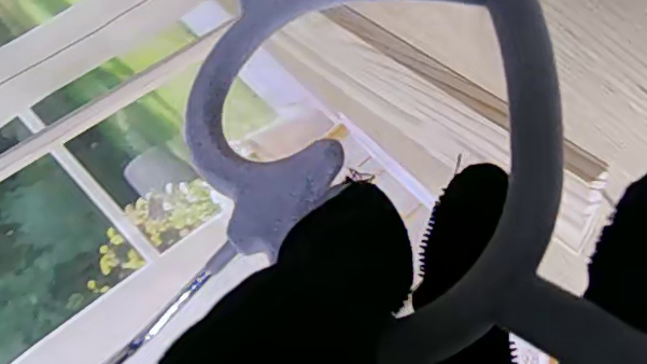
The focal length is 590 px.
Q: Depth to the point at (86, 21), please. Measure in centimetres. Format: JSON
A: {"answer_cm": 66.7}
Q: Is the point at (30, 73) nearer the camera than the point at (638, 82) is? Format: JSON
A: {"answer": false}
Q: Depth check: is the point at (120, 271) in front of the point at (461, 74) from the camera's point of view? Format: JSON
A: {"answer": false}
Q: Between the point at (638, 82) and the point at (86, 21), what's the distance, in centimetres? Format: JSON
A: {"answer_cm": 59.6}
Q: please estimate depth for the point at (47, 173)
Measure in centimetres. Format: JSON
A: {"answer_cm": 56.6}
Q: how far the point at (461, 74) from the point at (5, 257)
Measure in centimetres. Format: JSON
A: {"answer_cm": 42.4}
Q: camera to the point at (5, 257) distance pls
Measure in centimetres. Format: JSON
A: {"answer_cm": 52.0}
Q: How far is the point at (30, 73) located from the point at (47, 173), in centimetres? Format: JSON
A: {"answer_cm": 12.6}
